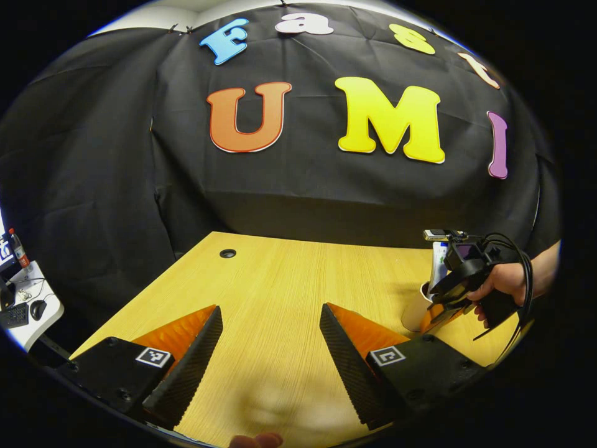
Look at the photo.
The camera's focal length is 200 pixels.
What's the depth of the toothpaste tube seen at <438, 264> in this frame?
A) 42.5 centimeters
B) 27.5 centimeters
B
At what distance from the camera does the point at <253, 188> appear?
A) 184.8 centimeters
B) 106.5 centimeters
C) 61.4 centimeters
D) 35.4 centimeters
C
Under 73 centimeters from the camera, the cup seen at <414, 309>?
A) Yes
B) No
A
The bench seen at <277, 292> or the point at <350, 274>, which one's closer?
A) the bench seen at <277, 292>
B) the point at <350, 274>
A
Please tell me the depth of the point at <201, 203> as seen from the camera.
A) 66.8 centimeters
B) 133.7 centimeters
A
